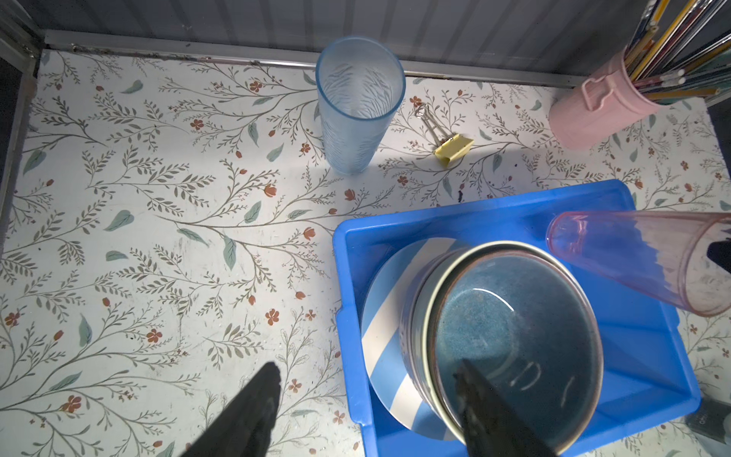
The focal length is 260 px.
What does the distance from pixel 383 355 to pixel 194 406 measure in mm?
215

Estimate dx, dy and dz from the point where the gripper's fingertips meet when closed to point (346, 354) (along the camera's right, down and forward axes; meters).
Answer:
(-0.016, 0.053, 0.132)

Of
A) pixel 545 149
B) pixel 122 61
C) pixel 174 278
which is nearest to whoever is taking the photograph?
pixel 174 278

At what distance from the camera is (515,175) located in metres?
0.406

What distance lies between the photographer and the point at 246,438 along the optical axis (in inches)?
2.78

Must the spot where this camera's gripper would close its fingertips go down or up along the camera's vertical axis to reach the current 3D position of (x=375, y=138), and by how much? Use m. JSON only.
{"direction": "up", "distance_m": 0.139}

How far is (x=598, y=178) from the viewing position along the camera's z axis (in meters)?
0.431

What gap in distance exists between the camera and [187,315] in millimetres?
298

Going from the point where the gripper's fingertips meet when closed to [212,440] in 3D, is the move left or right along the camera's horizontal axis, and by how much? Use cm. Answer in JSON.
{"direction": "left", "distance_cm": 3.6}

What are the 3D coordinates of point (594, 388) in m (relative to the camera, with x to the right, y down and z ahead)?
(0.176, 0.115, 0.197)

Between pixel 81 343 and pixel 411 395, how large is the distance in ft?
1.183

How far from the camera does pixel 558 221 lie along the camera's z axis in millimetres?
320

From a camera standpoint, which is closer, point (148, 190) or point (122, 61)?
point (148, 190)

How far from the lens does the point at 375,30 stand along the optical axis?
38.8cm

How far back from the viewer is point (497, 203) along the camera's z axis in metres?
0.277

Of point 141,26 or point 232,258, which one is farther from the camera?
point 141,26

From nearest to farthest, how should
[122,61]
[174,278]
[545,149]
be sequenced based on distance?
1. [174,278]
2. [122,61]
3. [545,149]

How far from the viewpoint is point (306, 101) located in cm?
37.3

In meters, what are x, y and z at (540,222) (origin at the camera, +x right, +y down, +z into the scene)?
(0.265, -0.008, 0.390)

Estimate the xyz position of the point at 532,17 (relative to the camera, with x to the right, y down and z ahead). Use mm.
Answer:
(246, -292, 379)

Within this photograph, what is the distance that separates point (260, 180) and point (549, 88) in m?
0.505

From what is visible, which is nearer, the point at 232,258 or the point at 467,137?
the point at 232,258

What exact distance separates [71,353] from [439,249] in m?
0.417

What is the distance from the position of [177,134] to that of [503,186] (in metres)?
0.466

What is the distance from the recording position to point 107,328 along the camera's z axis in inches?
11.15

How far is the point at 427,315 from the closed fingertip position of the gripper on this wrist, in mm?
106

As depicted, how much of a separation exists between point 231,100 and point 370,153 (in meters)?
0.214
